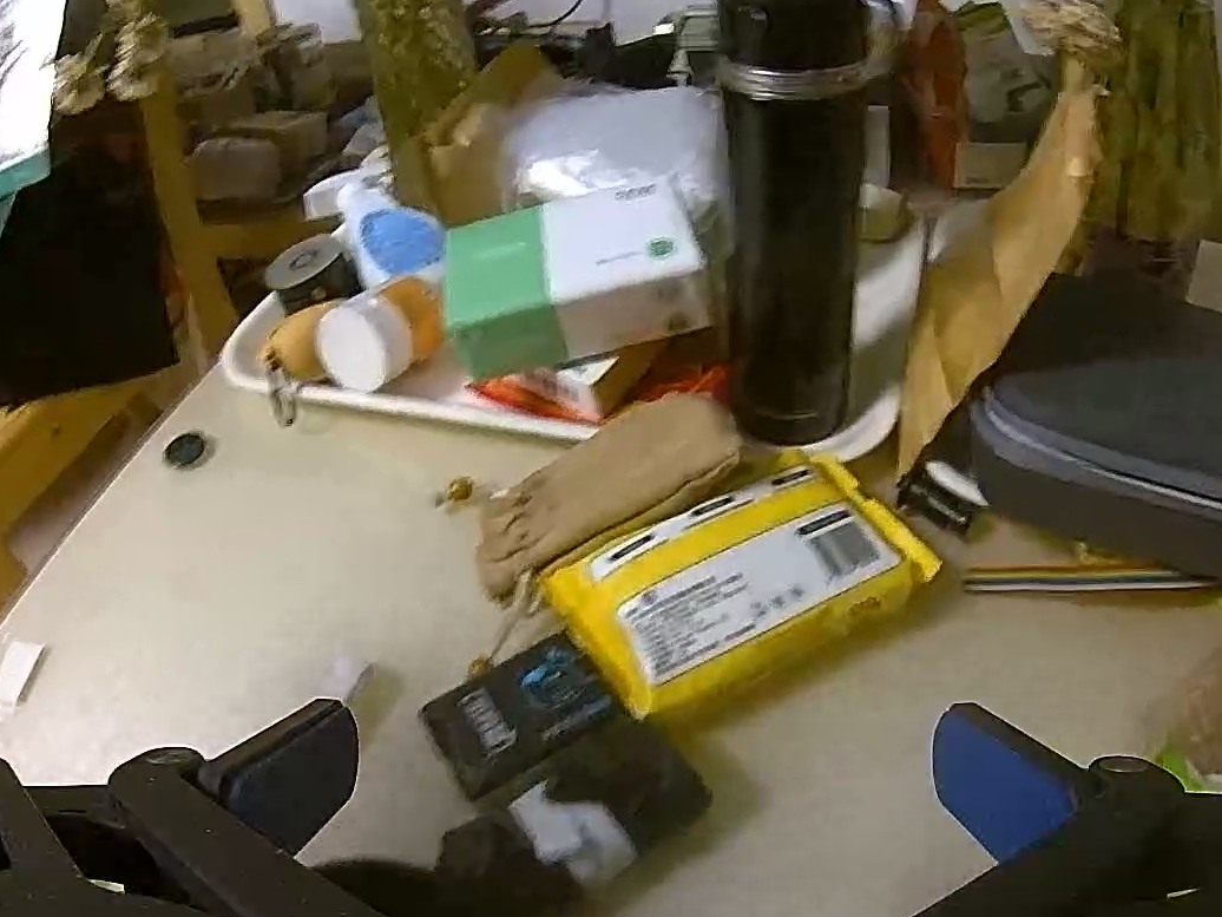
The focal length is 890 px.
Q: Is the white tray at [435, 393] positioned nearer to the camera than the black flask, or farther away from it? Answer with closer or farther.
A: farther
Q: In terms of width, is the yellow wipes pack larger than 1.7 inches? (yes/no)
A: yes
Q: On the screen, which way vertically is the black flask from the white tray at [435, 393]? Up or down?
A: up
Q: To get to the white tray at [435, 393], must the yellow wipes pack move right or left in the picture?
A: left
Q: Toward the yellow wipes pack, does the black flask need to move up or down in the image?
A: down
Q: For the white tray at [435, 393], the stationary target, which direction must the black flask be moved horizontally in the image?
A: left
